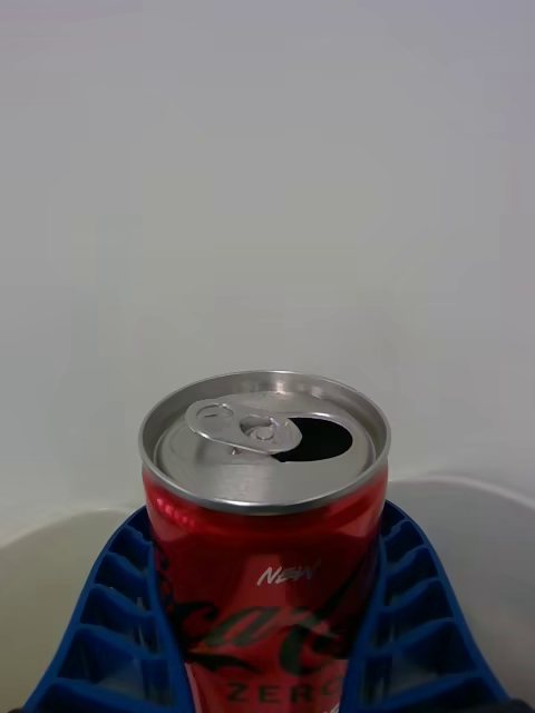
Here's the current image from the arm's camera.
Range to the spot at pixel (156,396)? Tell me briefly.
Roughly 31.4 cm from the viewpoint.
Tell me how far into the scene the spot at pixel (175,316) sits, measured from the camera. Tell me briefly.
The camera is 29.1 cm from the spot at pixel (175,316).
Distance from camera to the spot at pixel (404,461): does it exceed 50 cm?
No.
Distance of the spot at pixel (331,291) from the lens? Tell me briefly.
It's roughly 27.4 cm from the lens.
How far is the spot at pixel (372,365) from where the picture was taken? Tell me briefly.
28.7 cm, roughly.
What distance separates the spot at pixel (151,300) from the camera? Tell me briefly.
It's roughly 28.8 cm from the lens.
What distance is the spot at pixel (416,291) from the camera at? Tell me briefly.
Somewhere near 26.7 cm.
